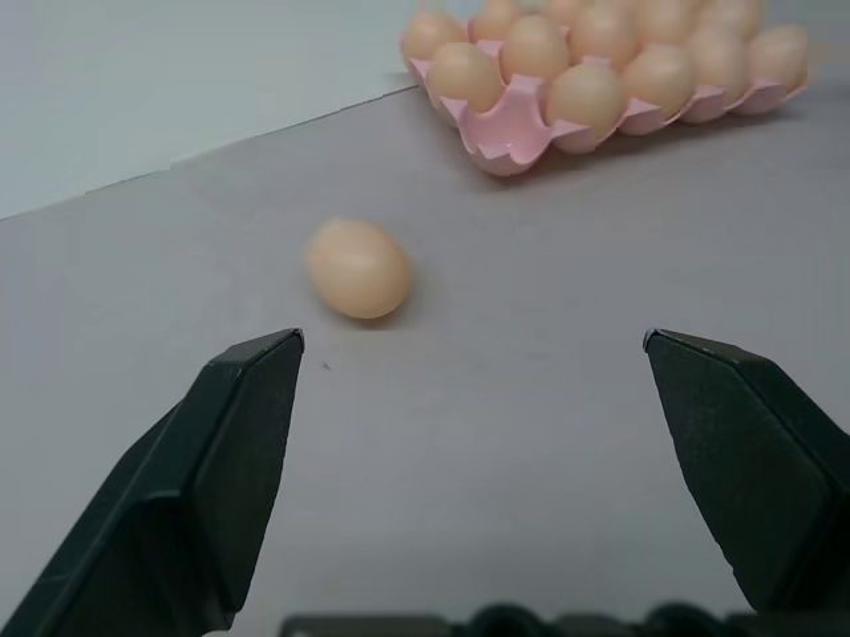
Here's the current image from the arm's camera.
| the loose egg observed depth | 8.3 in |
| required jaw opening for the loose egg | 1.9 in |
